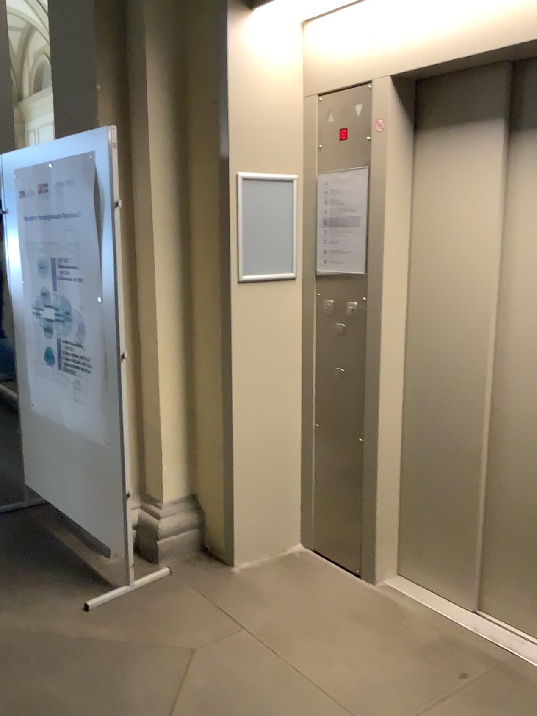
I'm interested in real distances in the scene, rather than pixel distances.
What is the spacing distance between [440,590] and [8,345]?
289 cm

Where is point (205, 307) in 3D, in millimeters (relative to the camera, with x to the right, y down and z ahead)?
(-289, -228, 3101)

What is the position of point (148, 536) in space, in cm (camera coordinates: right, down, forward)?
(-56, 83, 312)

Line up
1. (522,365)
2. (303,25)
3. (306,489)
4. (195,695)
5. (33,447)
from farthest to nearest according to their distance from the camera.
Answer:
1. (33,447)
2. (306,489)
3. (303,25)
4. (522,365)
5. (195,695)

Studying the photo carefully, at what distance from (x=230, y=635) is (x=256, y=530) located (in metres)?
0.66

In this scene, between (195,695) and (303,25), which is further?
(303,25)

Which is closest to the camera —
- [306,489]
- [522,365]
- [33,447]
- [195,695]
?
[195,695]

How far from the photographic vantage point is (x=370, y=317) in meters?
2.81

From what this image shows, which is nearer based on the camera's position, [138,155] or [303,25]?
[303,25]

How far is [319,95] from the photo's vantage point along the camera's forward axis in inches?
115

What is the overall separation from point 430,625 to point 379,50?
2.25 metres

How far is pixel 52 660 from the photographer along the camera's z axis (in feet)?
8.03

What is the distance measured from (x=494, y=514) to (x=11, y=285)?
105 inches

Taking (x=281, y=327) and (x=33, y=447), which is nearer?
(x=281, y=327)

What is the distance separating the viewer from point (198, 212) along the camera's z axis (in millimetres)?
3026

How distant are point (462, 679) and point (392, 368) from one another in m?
1.20

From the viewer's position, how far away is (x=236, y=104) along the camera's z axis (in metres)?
2.85

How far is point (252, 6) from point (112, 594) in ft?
8.21

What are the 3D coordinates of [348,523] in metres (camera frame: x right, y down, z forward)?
(0.36, 0.75, 3.07)

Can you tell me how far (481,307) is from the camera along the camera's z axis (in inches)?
101

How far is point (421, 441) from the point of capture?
2889 millimetres

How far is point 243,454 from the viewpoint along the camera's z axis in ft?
10.1

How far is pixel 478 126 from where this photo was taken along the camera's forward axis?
2.50 metres
